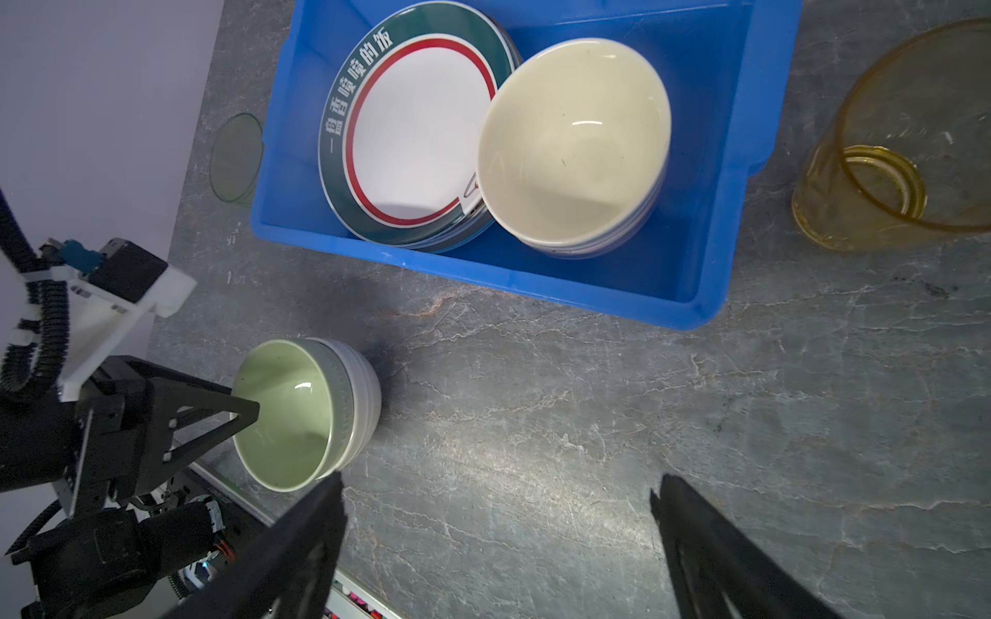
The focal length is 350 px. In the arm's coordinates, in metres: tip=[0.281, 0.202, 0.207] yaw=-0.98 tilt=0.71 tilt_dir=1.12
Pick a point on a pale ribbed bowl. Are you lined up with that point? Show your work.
Pale ribbed bowl: pixel (362, 391)
Where the gripper would land if it went straight down: (596, 398)
Gap right in the picture: about -0.188 m
Gap up in the picture: about 0.003 m
Picture right, in the arm's axes = (cos(yaw), sin(yaw)) = (cos(-0.98), sin(-0.98)) = (0.557, -0.830)
Picture up, in the arm's axes = (-sin(yaw), cos(yaw)) = (0.830, 0.557)
Move = gap right * picture right + gap up * picture up = -0.188 * (0.557, -0.830) + 0.003 * (0.830, 0.557) = (-0.102, 0.158) m
Target = tip + move = (0.281, 0.202) + (-0.102, 0.158) = (0.179, 0.360) m
Length of the move = sqrt((-0.102)^2 + 0.158^2) = 0.188 m
Lined up (within 0.02 m)? 0.188 >= 0.02, so no
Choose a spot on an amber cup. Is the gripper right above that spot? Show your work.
Amber cup: pixel (901, 145)
Where the gripper would land if it went straight down: (596, 398)
Gap right in the picture: about 0.185 m
Gap up in the picture: about 0.149 m
Picture right, in the arm's axes = (cos(yaw), sin(yaw)) = (cos(-0.98), sin(-0.98)) = (0.557, -0.830)
Picture up, in the arm's axes = (-sin(yaw), cos(yaw)) = (0.830, 0.557)
Move = gap right * picture right + gap up * picture up = 0.185 * (0.557, -0.830) + 0.149 * (0.830, 0.557) = (0.227, -0.071) m
Target = tip + move = (0.281, 0.202) + (0.227, -0.071) = (0.508, 0.131) m
Length of the move = sqrt(0.227^2 + (-0.071)^2) = 0.238 m
Lined up (within 0.02 m)? 0.238 >= 0.02, so no
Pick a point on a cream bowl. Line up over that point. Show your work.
Cream bowl: pixel (573, 140)
Where the gripper would land if it went straight down: (596, 398)
Gap right in the picture: about 0.002 m
Gap up in the picture: about 0.163 m
Picture right, in the arm's axes = (cos(yaw), sin(yaw)) = (cos(-0.98), sin(-0.98)) = (0.557, -0.830)
Picture up, in the arm's axes = (-sin(yaw), cos(yaw)) = (0.830, 0.557)
Move = gap right * picture right + gap up * picture up = 0.002 * (0.557, -0.830) + 0.163 * (0.830, 0.557) = (0.136, 0.089) m
Target = tip + move = (0.281, 0.202) + (0.136, 0.089) = (0.417, 0.291) m
Length of the move = sqrt(0.136^2 + 0.089^2) = 0.163 m
Already lined up (within 0.02 m)? 0.163 >= 0.02, so no
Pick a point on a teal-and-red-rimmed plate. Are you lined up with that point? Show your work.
Teal-and-red-rimmed plate: pixel (418, 128)
Where the gripper would land if it went straight down: (596, 398)
Gap right in the picture: about -0.143 m
Gap up in the picture: about 0.223 m
Picture right, in the arm's axes = (cos(yaw), sin(yaw)) = (cos(-0.98), sin(-0.98)) = (0.557, -0.830)
Picture up, in the arm's axes = (-sin(yaw), cos(yaw)) = (0.830, 0.557)
Move = gap right * picture right + gap up * picture up = -0.143 * (0.557, -0.830) + 0.223 * (0.830, 0.557) = (0.105, 0.243) m
Target = tip + move = (0.281, 0.202) + (0.105, 0.243) = (0.386, 0.445) m
Length of the move = sqrt(0.105^2 + 0.243^2) = 0.265 m
Lined up (within 0.02 m)? 0.265 >= 0.02, so no
